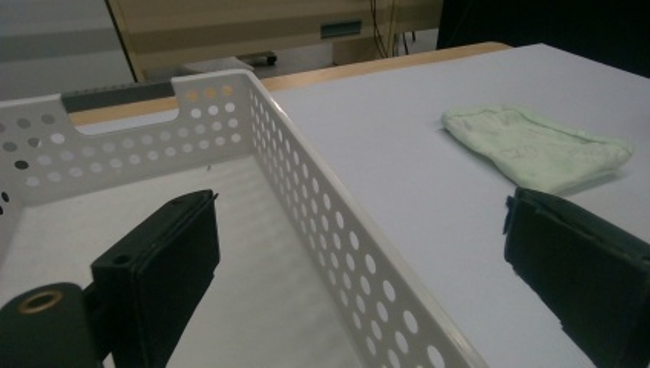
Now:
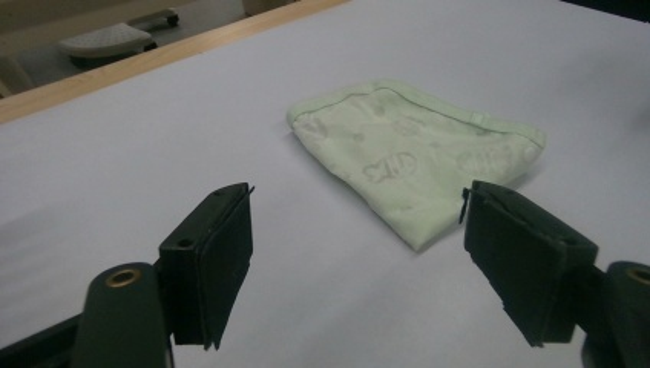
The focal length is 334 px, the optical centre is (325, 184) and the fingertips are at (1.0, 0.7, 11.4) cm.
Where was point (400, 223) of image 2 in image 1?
[529, 182]
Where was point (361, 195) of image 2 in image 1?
[497, 166]
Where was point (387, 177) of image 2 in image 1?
[517, 157]
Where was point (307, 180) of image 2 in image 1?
[457, 155]
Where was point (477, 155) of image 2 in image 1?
[583, 151]
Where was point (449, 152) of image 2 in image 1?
[562, 148]
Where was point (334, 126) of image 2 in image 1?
[476, 126]
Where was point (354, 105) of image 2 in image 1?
[488, 117]
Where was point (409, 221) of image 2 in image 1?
[535, 182]
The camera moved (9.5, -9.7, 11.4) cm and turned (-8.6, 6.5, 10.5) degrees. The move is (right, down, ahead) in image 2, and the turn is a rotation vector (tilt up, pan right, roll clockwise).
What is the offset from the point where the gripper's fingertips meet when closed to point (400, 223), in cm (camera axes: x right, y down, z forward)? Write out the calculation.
In image 1: (529, 182)
Lens distortion: small
With the camera's turn undone = (529, 182) rotated by (8.6, -6.5, -10.5) degrees = (476, 101)
Parallax in y = 101 - 223 = -122 px
Pixels from centre = 101 - 184 = -83 px
Depth = (focal length * move down - pixels from centre * move ahead) / parallax = (334 * (-9.7) - (-83) * 11.4) / (-122) = (-3239.8 - (-946.2)) / (-122) = -2293.6 / (-122) = 18.8 cm
Right of the camera = (x - centre x) * depth / focal length = (400 - 325) * 18.8 / 334 = 4.2 cm
Down from the camera = (y - centre y) * depth / focal length = (223 - 184) * 18.8 / 334 = 2.2 cm
From the fingertips = (right, down, depth) - fingertips = (4.2, 2.2, 18.8) - (1.0, 0.7, 11.4) = (3.2, 1.5, 7.4) cm
Between the fingers? no
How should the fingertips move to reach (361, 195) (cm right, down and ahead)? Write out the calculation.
In image 1: (497, 166)
Lens distortion: small
With the camera's turn undone = (497, 166) rotated by (8.6, -6.5, -10.5) degrees = (445, 90)
Parallax in y = 90 - 195 = -105 px
Pixels from centre = 90 - 184 = -94 px
Depth = (focal length * move down - pixels from centre * move ahead) / parallax = (334 * (-9.7) - (-94) * 11.4) / (-105) = (-3239.8 - (-1071.6)) / (-105) = -2168.2 / (-105) = 20.6 cm
Right of the camera = (x - centre x) * depth / focal length = (361 - 325) * 20.6 / 334 = 2.2 cm
Down from the camera = (y - centre y) * depth / focal length = (195 - 184) * 20.6 / 334 = 0.7 cm
From the fingertips = (right, down, depth) - fingertips = (2.2, 0.7, 20.6) - (1.0, 0.7, 11.4) = (1.2, 0.0, 9.2) cm
Between the fingers? no
